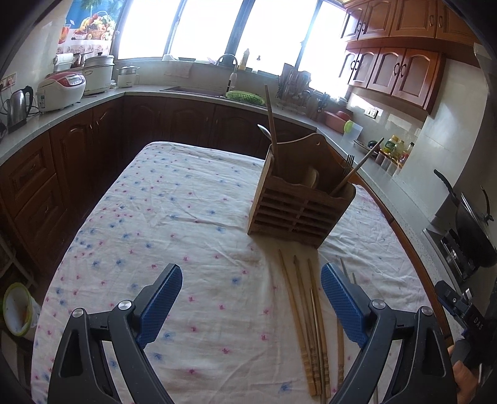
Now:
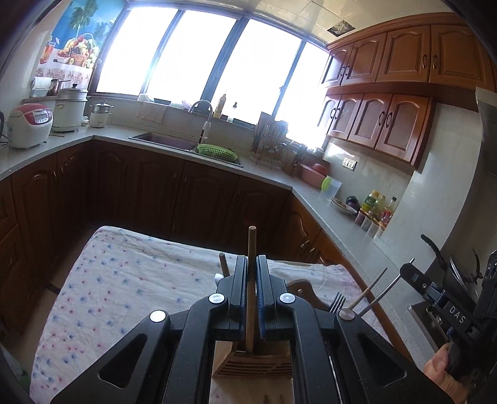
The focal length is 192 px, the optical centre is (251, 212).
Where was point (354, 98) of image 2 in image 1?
[372, 51]
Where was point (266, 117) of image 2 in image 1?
[289, 67]
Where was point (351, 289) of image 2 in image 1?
[369, 204]
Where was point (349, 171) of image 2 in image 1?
[371, 119]
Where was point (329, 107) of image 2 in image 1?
[349, 60]
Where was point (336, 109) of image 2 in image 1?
[356, 62]
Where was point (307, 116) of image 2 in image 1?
[329, 68]
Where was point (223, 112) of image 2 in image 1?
[247, 65]
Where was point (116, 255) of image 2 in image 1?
[166, 156]
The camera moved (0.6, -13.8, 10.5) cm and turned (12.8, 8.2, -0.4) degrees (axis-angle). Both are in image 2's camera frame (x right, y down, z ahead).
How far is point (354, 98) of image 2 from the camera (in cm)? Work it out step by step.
Same point in image 1: (372, 51)
Lens distortion: too large to triangulate
Depth: about 111.6 cm
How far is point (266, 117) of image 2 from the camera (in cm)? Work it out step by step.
Same point in image 1: (289, 67)
Lens distortion: too large to triangulate
Depth: about 143.5 cm
